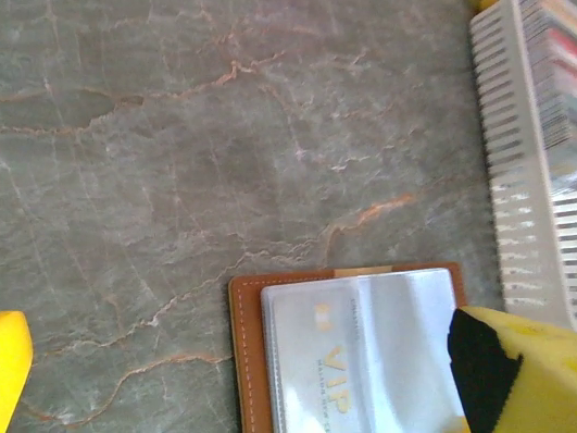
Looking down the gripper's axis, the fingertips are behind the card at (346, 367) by 6.1 centimetres.
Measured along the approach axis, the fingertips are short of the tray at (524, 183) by 18.6 centimetres.
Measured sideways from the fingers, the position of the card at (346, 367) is 4.8 centimetres to the right.
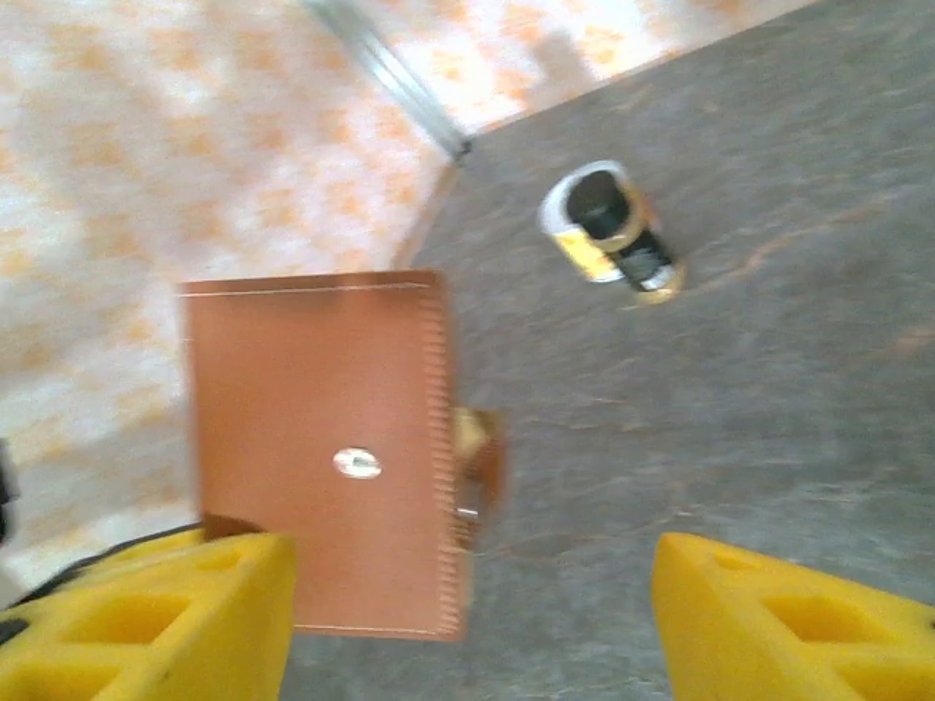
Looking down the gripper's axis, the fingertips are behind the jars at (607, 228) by 29.5 centimetres.
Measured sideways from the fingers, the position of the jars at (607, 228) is 8.5 centimetres to the right.
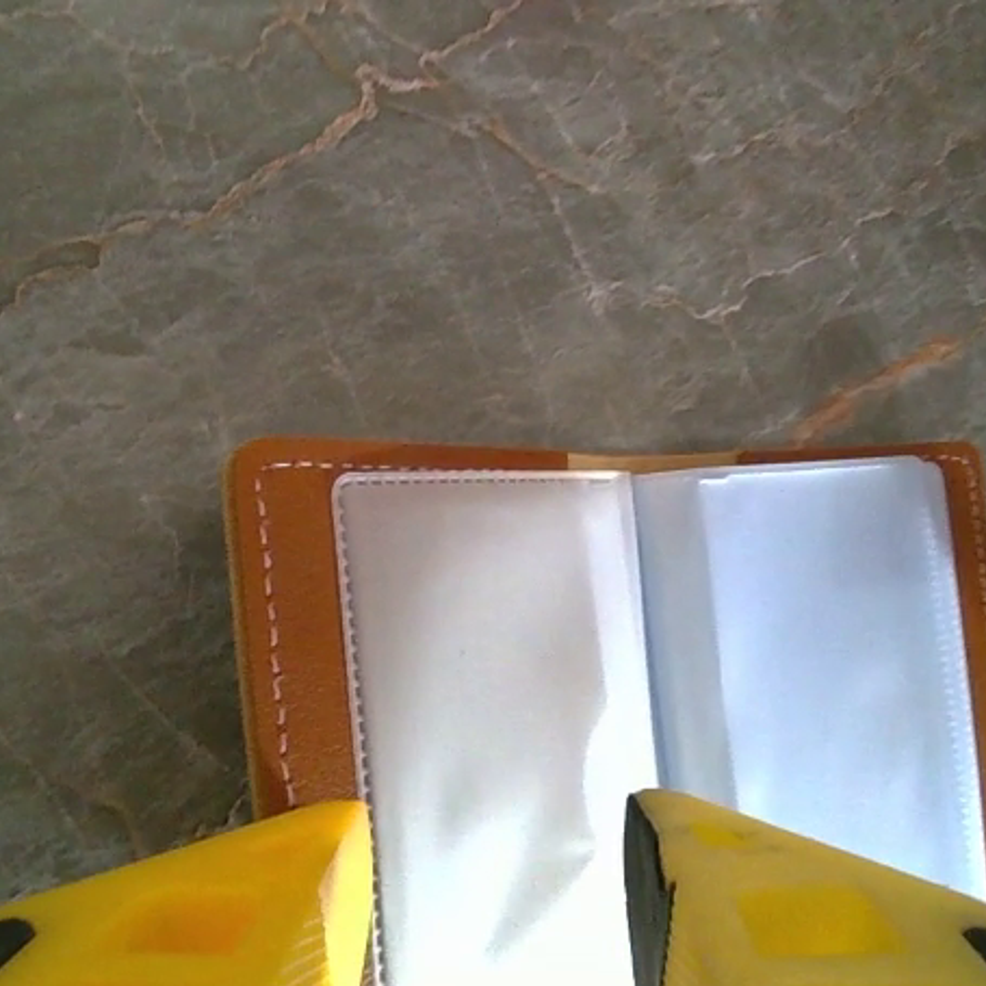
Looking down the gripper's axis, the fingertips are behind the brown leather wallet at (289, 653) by 1.0 centimetres.
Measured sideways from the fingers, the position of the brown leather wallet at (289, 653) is 2.3 centimetres to the left.
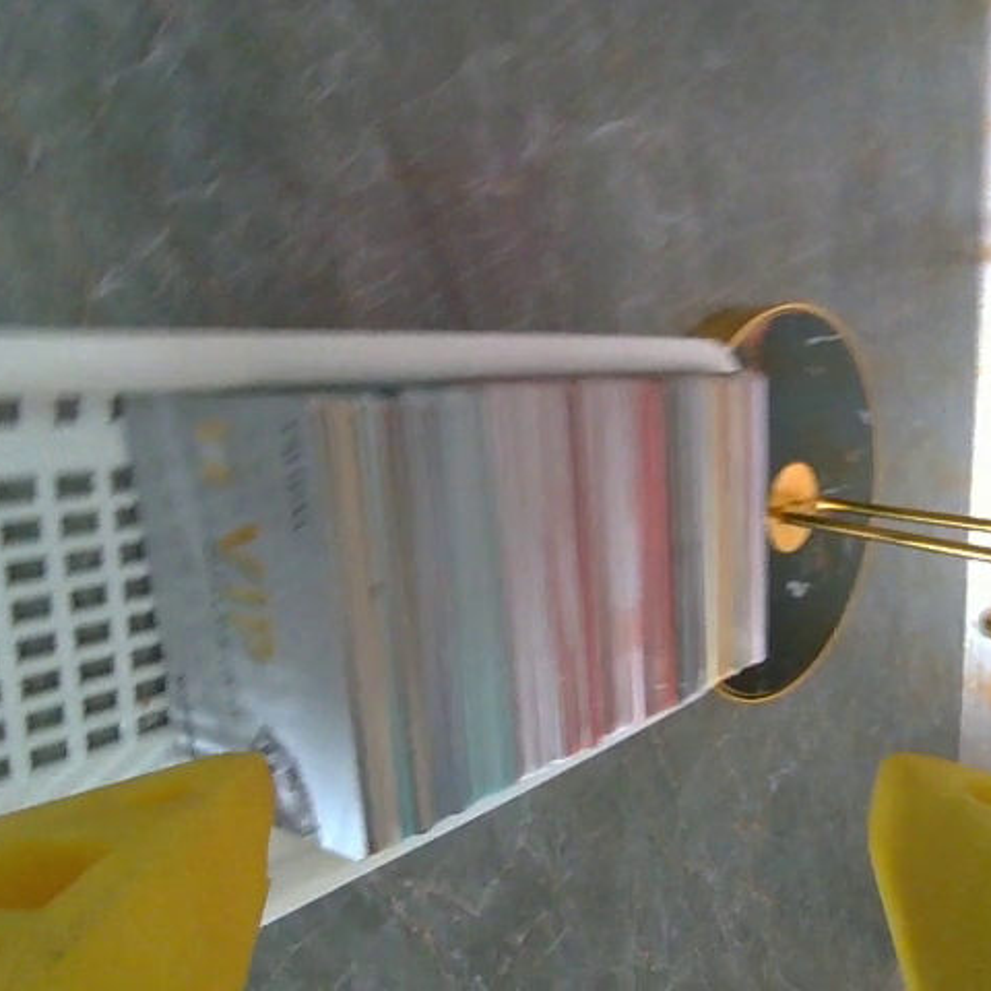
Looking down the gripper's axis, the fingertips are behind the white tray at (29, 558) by 5.9 centimetres.
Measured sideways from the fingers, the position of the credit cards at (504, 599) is 1.4 centimetres to the left.
